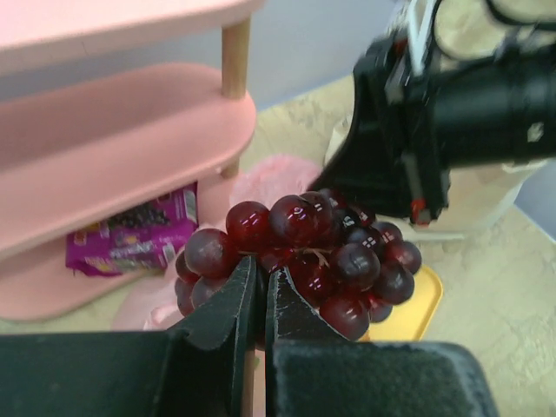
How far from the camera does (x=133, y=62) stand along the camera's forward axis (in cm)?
46.3

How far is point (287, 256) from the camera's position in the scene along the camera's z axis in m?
0.14

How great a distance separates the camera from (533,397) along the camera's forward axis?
48.3 cm

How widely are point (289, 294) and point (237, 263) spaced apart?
0.04m

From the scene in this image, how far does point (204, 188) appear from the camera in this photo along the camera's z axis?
0.54 m

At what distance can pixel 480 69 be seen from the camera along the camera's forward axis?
0.16m

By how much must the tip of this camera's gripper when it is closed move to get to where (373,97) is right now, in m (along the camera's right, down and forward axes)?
(0.055, -0.084, 0.029)

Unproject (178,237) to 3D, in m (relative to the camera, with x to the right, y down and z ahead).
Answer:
(-0.130, 0.033, 0.418)

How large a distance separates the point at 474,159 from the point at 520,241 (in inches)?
22.81

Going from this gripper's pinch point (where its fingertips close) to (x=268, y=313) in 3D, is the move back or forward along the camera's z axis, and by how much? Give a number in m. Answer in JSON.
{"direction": "back", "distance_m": 0.060}

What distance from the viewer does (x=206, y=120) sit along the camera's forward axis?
0.40m

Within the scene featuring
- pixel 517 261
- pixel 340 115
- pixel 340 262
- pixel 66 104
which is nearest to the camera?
pixel 340 262

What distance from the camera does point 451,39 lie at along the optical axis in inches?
22.42

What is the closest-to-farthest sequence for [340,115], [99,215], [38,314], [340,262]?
[340,262], [99,215], [38,314], [340,115]

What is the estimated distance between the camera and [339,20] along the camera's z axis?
661 mm

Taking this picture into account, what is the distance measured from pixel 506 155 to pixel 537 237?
61.1 centimetres

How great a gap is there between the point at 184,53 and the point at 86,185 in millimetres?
278

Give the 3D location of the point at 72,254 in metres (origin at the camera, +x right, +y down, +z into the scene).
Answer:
(-0.249, 0.051, 0.395)

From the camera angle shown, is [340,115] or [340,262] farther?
[340,115]

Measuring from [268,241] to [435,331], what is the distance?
471 millimetres

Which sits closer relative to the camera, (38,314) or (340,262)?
(340,262)

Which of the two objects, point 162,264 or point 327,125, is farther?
point 327,125

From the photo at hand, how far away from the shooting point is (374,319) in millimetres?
151

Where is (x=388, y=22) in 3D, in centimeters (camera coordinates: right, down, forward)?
(24.1, -43.3, 76.8)

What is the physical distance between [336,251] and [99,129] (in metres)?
0.33

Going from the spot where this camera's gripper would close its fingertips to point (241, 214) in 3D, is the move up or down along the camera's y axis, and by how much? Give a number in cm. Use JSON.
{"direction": "up", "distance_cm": 2.3}

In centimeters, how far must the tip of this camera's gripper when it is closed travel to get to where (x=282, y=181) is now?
12.4
